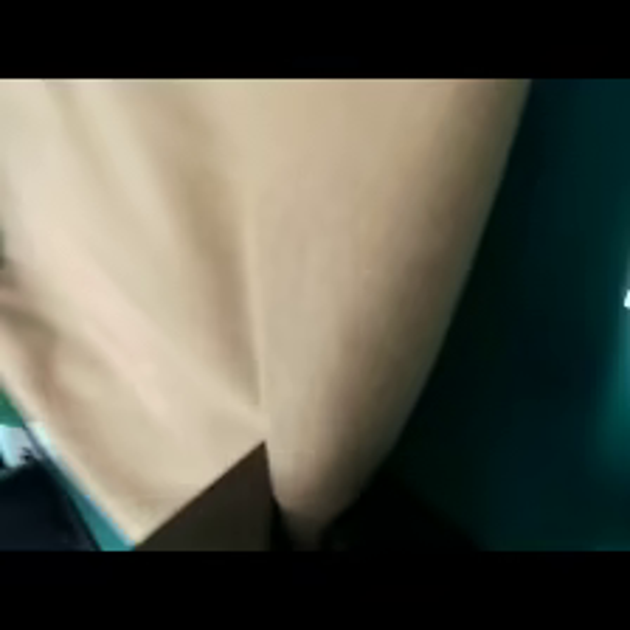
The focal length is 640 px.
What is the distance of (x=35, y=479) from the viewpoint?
56.5 centimetres

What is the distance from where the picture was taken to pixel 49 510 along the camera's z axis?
0.551 metres

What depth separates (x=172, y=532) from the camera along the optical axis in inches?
4.32

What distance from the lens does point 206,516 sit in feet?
0.379

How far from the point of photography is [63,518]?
54.9 cm

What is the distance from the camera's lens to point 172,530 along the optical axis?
11.1cm

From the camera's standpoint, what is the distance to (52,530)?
0.544 meters

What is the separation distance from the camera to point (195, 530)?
0.110 metres

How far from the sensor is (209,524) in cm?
11.2
